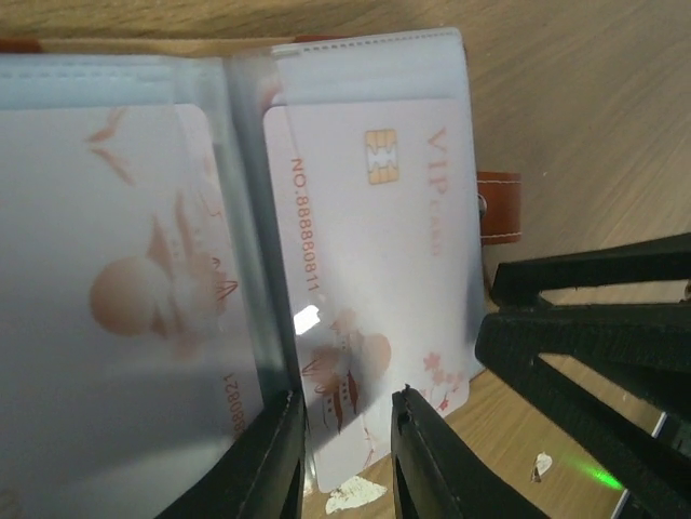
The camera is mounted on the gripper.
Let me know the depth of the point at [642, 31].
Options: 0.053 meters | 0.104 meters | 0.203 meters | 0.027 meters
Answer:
0.203 meters
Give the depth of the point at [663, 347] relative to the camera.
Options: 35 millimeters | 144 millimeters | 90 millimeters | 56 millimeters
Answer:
90 millimeters
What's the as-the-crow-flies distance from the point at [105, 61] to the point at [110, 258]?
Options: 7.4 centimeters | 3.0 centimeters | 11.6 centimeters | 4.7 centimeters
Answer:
3.0 centimeters
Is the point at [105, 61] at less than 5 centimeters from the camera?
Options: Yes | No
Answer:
No
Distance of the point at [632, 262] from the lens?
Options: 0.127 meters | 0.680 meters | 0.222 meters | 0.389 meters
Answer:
0.127 meters
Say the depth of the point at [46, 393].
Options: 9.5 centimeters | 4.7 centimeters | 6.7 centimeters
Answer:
6.7 centimeters
